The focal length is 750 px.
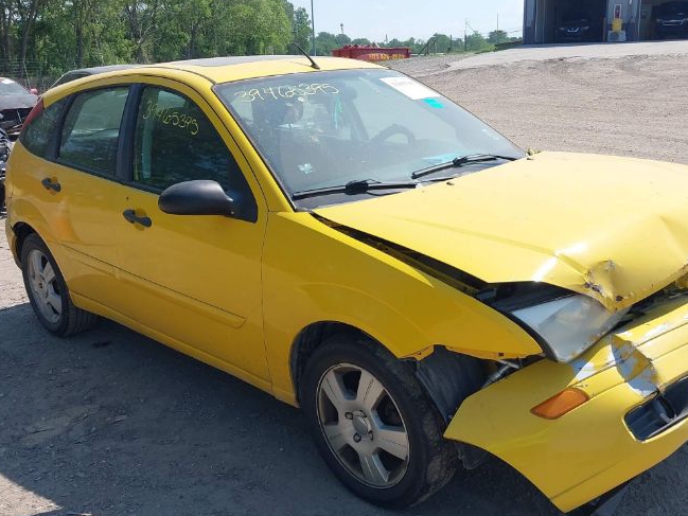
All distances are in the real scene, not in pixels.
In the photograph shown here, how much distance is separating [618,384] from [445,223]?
925mm

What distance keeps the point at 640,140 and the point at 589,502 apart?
9626mm

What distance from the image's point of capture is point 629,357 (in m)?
2.65

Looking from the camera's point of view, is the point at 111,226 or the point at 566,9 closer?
the point at 111,226

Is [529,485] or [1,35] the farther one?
[1,35]

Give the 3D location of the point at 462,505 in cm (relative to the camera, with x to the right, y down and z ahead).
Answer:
(51, 108, 320)

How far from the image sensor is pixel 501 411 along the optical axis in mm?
2648

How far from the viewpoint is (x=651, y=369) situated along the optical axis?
8.59ft

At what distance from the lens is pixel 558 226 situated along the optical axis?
2.94 meters

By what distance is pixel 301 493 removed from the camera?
3.40 m

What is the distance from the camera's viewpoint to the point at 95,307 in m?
4.88

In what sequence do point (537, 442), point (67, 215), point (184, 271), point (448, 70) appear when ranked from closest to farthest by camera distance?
point (537, 442) < point (184, 271) < point (67, 215) < point (448, 70)

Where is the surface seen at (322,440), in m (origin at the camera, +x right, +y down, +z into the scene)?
(-0.10, 0.83, 3.40)

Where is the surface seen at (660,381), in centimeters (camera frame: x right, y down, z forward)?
(113, 44, 260)

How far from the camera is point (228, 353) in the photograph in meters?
3.81

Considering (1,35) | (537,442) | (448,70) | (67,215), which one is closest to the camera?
(537,442)

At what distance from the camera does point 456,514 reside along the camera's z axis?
3.15m

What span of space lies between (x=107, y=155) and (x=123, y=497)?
6.59 ft

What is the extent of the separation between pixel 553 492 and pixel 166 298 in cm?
232

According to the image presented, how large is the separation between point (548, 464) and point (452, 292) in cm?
69

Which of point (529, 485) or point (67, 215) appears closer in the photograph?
point (529, 485)

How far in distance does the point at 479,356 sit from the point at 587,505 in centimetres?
78

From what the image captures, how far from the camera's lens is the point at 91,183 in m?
4.53
